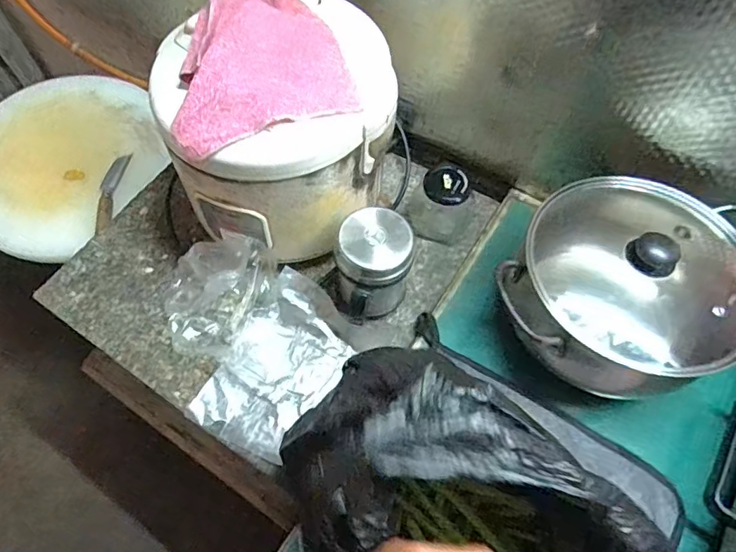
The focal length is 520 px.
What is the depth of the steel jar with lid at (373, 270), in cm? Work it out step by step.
Edge pixels: (373, 206), (373, 320)
True span ≈ 13.1 cm
Span in the image = 320 − 206 = 114 px
Depth = focal length × true span ÷ span in the image = 520 × 13.1 ÷ 114 = 59.8 cm
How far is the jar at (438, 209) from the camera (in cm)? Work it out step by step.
Edge pixels: (441, 163), (441, 243)
True span ≈ 10.3 cm
Span in the image = 243 − 163 = 80 px
Depth = focal length × true span ÷ span in the image = 520 × 10.3 ÷ 80 = 67.0 cm
